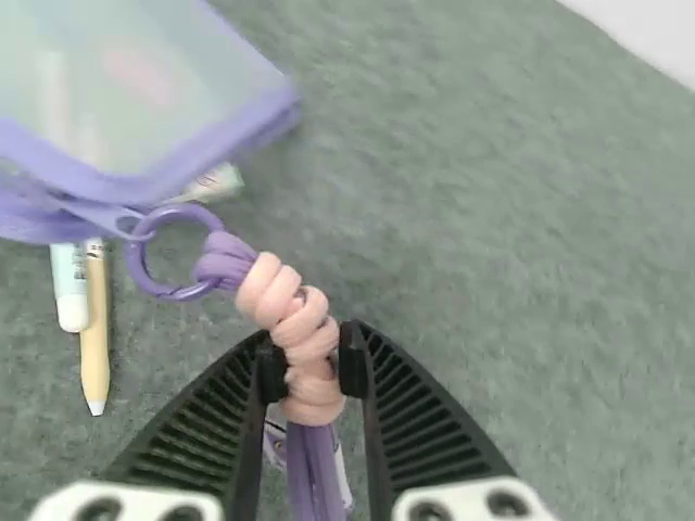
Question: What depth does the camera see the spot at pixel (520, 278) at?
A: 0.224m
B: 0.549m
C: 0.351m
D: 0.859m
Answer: C: 0.351m

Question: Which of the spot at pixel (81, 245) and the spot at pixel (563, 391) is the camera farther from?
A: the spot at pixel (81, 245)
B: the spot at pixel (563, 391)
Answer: B: the spot at pixel (563, 391)

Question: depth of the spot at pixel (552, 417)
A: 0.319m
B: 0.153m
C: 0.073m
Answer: A: 0.319m

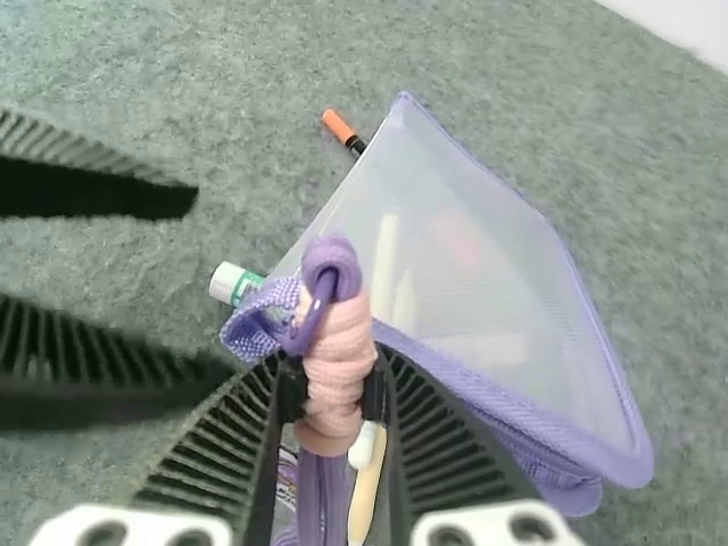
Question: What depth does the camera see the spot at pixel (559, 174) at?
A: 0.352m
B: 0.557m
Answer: A: 0.352m

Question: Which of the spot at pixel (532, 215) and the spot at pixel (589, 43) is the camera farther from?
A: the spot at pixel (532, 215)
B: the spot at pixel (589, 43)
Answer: B: the spot at pixel (589, 43)

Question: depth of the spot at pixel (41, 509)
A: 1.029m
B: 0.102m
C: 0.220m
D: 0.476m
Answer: C: 0.220m

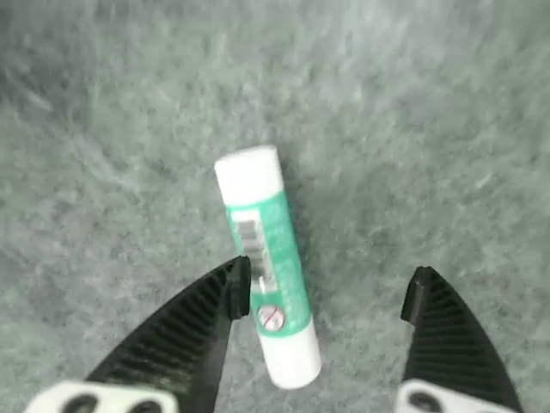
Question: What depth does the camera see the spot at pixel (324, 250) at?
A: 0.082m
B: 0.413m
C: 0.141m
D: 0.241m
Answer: C: 0.141m

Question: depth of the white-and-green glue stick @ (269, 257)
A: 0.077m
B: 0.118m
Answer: B: 0.118m

